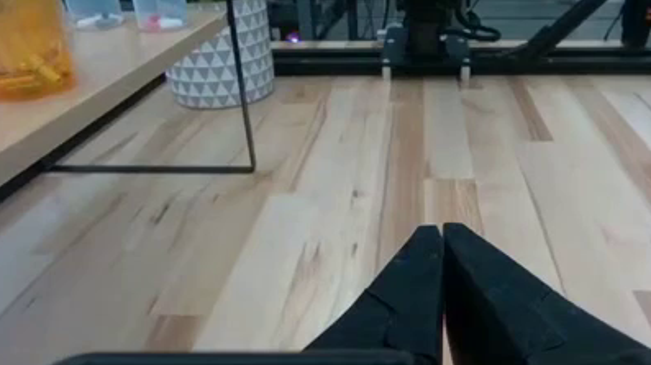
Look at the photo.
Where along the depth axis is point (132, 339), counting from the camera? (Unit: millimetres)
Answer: 328 millimetres
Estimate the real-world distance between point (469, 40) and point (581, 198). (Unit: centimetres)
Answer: 40.6 centimetres
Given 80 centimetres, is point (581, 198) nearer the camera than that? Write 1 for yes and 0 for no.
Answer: 1
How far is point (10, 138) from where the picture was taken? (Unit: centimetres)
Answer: 22.3 centimetres
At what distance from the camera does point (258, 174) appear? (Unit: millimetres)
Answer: 500 millimetres
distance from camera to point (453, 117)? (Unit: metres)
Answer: 0.589 metres
